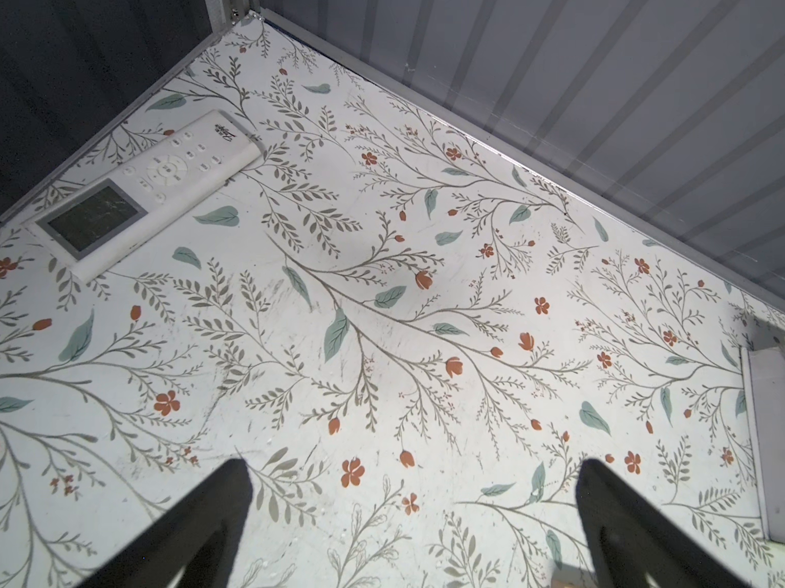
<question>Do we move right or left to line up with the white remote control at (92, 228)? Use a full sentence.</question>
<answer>For alignment with the white remote control at (92, 228), the direction of travel is left.</answer>
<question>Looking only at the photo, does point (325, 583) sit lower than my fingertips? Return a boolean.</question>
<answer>True.</answer>
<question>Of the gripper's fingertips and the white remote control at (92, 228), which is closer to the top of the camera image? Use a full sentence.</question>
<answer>The white remote control at (92, 228) is nearer the top of the camera image than the gripper's fingertips.</answer>
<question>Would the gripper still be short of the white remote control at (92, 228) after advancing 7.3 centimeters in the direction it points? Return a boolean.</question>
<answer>true</answer>
